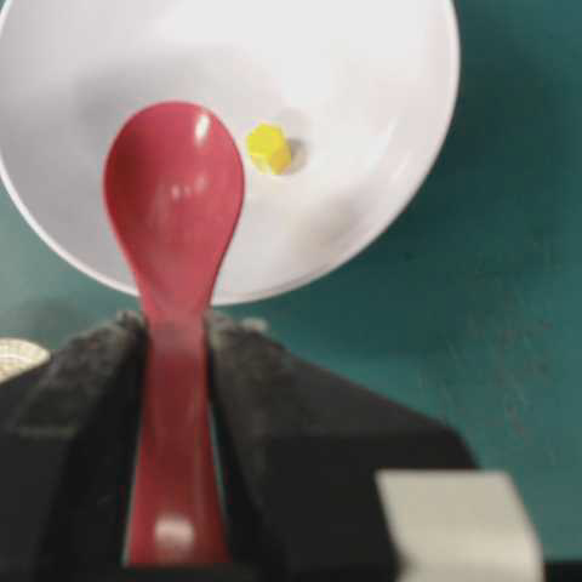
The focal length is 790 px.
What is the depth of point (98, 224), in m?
0.289
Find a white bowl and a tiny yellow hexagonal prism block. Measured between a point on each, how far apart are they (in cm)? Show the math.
White bowl: pixel (353, 182), depth ~ 28.3 cm
Tiny yellow hexagonal prism block: pixel (269, 148), depth ~ 29.4 cm
Offset across the image ~ 3.2 cm
Depth offset = 29.4 - 28.3 = 1.1 cm
Distance = sqrt(offset across the image**2 + depth offset**2) = sqrt(3.2**2 + 1.1**2) = 3.4 cm
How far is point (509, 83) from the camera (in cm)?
30.3
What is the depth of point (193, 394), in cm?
15.4
